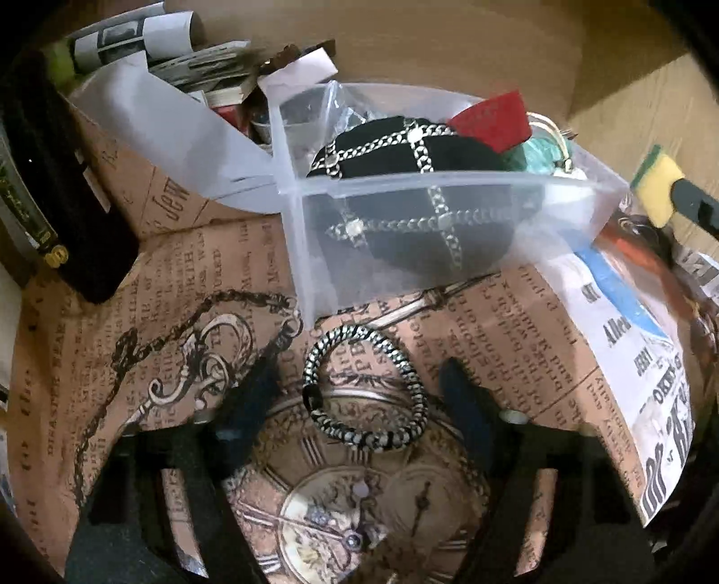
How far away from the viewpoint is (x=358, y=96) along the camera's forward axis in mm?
179

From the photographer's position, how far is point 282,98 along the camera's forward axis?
163 mm

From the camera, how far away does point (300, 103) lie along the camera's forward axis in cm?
17.1

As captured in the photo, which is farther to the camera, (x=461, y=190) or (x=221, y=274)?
(x=221, y=274)

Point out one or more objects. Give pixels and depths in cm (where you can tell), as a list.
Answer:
- black-and-white braided hair tie (366,387)
- bin (405,211): 9.0 cm

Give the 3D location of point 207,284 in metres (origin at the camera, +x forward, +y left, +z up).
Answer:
(0.148, 0.091, 0.004)

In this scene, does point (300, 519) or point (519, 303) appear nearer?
point (300, 519)

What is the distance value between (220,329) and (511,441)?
5.40 inches

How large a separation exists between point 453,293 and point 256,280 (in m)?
0.11

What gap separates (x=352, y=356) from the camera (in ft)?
0.42

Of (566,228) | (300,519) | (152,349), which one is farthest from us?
(566,228)

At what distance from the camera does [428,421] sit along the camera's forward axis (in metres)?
0.11

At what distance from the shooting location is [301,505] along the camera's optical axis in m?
0.08

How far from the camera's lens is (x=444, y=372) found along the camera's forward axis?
4.20 inches

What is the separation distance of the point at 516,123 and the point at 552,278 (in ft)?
0.35

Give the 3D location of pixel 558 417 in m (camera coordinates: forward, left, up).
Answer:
(0.101, -0.100, -0.064)

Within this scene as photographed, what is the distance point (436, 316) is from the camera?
0.14 metres

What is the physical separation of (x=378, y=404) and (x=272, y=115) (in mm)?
144
